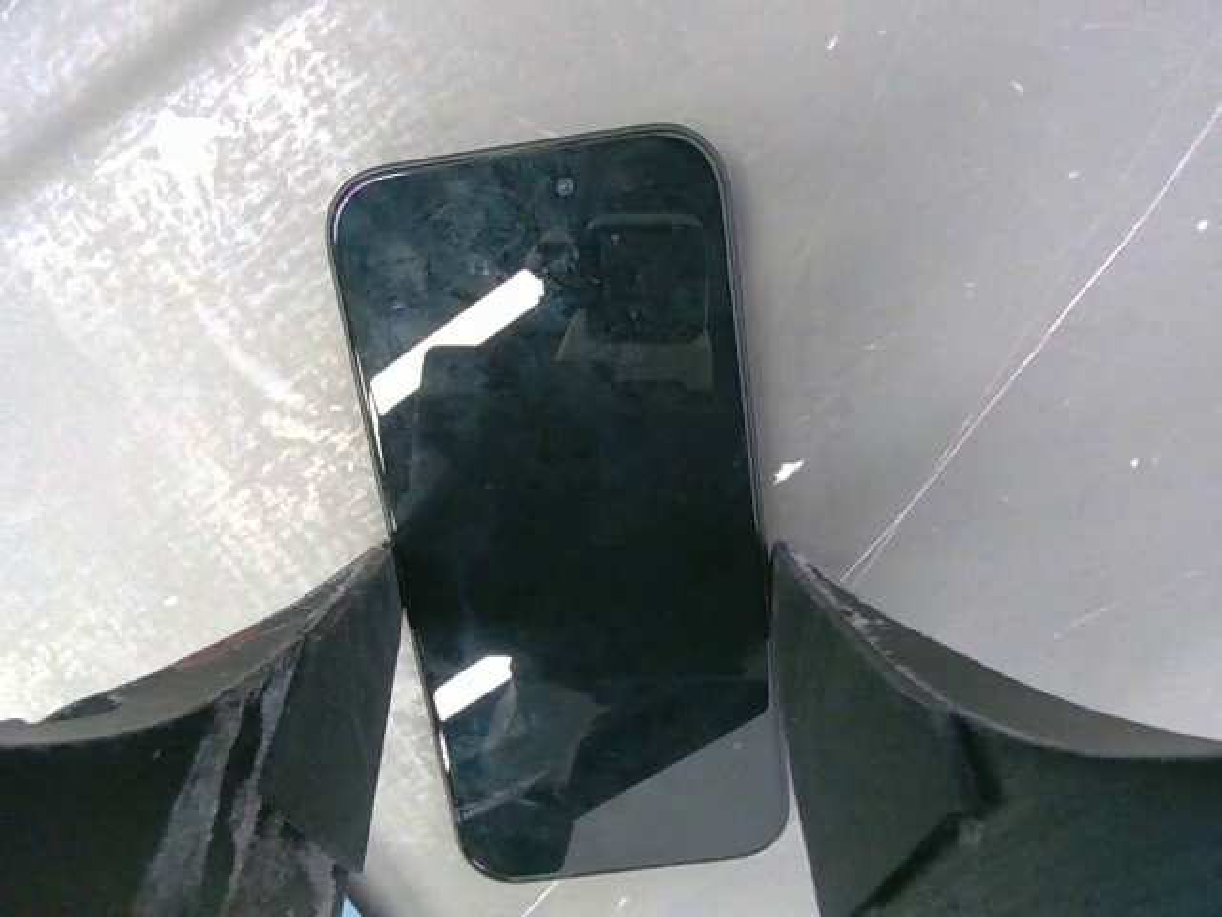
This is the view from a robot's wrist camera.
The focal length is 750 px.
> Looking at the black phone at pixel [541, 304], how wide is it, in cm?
7.0 cm, roughly.
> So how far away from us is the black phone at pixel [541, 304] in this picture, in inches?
Its depth is about 5.3 in.
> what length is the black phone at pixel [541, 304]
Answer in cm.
I'd guess 14.6 cm.
